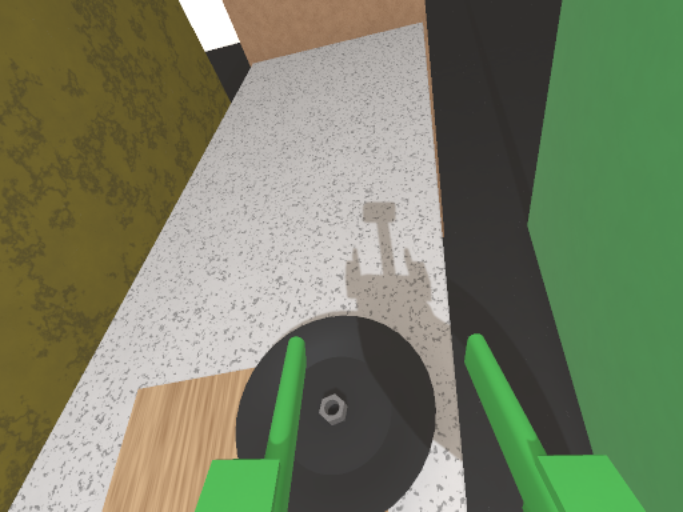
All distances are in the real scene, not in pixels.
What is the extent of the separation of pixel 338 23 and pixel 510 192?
3.672 feet

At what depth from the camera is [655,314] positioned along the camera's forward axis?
674mm

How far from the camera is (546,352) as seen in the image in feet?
4.143

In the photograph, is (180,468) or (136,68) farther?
(136,68)

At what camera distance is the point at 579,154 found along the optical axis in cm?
96.0

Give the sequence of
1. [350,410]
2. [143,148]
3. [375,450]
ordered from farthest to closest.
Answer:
[143,148]
[350,410]
[375,450]

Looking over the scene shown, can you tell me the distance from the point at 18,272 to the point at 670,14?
1.086 meters

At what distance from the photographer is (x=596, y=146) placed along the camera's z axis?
85.4 centimetres

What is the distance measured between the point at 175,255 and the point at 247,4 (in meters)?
0.796

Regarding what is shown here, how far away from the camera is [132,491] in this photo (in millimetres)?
419

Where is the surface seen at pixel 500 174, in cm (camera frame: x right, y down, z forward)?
(78.5, -40.4, 185.2)

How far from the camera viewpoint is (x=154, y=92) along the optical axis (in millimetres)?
945

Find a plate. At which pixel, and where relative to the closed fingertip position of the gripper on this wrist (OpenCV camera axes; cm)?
(371, 428), offset (1.5, 14.6, 25.5)

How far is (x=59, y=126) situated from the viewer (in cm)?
69.7

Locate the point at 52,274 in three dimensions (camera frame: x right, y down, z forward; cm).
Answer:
(-50.8, 3.2, 66.2)

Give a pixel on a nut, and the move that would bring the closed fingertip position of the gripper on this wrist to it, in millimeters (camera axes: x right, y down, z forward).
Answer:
(328, 404), offset (-30, 130, 277)

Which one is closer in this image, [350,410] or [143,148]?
[350,410]

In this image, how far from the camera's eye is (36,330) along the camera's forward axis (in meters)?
0.628

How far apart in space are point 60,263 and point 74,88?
0.344 meters
